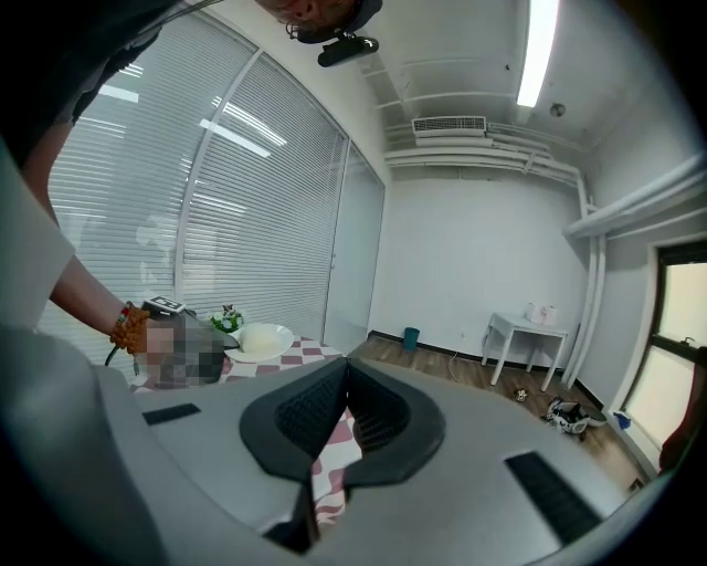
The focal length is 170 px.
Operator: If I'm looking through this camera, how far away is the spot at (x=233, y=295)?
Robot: 760 mm.
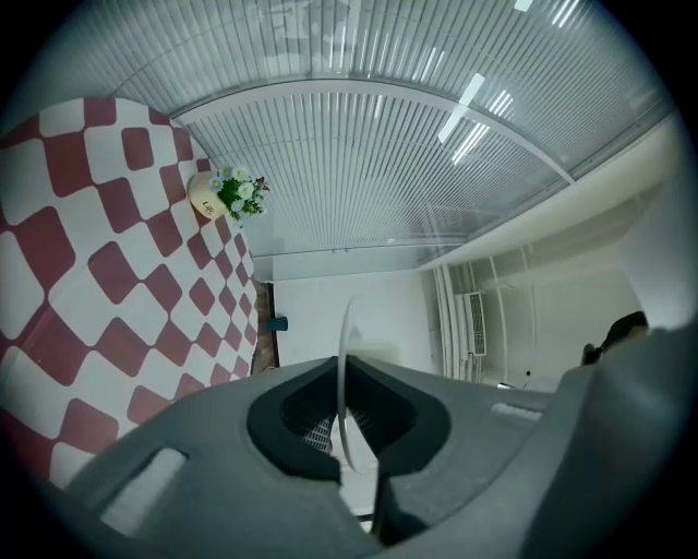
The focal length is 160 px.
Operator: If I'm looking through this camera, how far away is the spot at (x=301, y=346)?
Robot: 2396 mm.
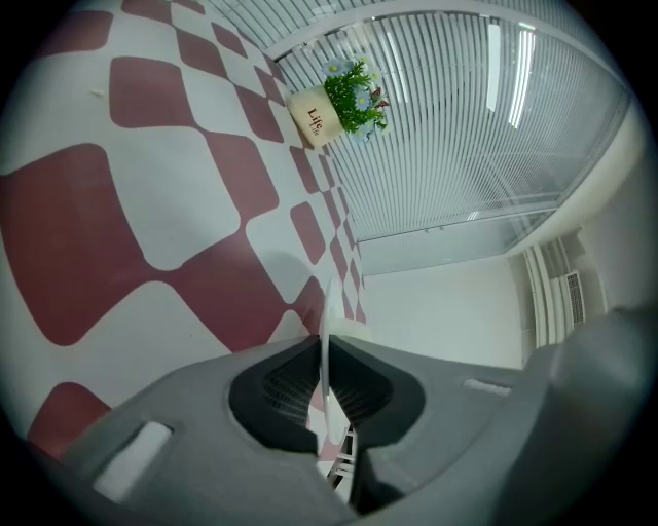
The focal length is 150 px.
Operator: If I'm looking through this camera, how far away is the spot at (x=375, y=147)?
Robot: 463 mm.
